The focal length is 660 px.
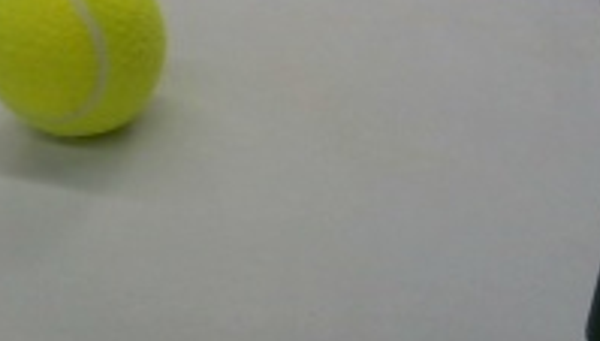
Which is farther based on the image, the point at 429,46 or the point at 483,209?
the point at 429,46

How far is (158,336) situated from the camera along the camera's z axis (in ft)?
0.54

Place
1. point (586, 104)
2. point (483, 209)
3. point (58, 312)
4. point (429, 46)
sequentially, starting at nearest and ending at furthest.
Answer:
point (58, 312) < point (483, 209) < point (586, 104) < point (429, 46)

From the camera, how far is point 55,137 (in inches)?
9.54

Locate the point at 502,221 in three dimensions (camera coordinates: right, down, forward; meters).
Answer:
(0.061, 0.016, 0.210)

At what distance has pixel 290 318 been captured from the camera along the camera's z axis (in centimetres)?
17.3

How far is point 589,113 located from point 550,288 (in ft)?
0.33

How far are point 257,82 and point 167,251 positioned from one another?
0.356 ft

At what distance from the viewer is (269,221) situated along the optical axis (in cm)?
20.6

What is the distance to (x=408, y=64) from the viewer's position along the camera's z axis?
0.29m

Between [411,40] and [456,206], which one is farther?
[411,40]

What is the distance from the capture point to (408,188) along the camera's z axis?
8.74 inches

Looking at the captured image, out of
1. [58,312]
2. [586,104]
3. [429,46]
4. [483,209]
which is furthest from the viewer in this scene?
[429,46]

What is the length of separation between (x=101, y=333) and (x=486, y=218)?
121mm

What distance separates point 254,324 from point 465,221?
7.7cm

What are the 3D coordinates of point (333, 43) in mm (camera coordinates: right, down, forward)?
(14, -57, 312)

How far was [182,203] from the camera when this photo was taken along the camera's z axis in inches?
8.34

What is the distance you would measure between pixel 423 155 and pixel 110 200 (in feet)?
0.36

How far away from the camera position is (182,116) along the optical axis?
0.843ft

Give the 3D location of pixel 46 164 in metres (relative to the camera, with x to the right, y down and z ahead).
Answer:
(-0.091, -0.002, 0.227)

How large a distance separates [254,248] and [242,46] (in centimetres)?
14.0

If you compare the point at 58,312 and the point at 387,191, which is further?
the point at 387,191

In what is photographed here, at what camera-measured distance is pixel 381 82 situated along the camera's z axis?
281mm
